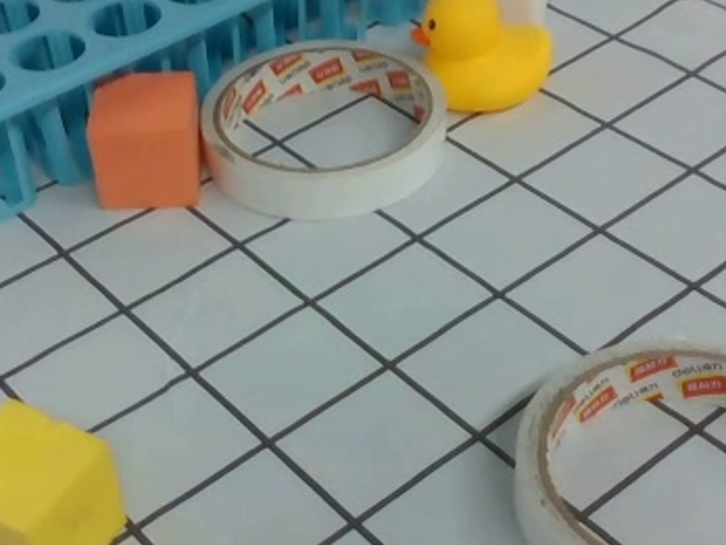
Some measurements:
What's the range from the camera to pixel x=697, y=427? 37.2 centimetres.
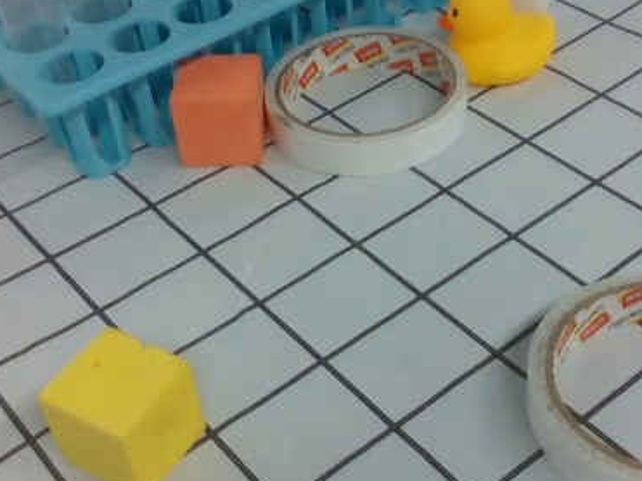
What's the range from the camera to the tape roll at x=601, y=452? 31.3 centimetres.
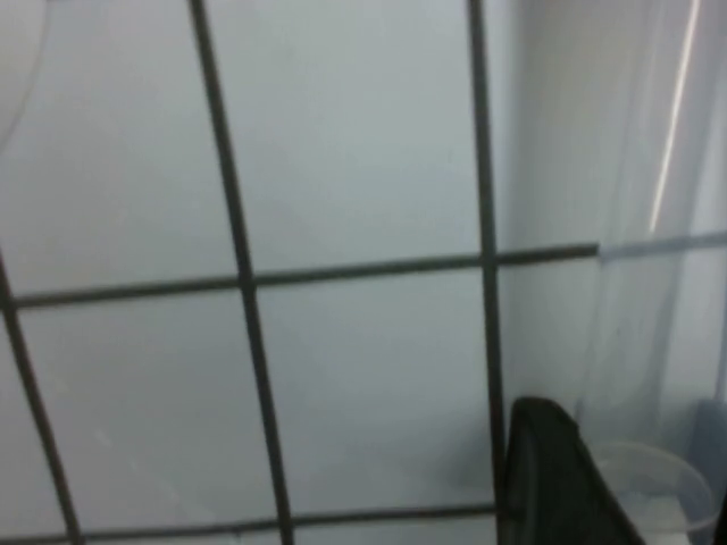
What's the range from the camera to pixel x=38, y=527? 13.5 centimetres.
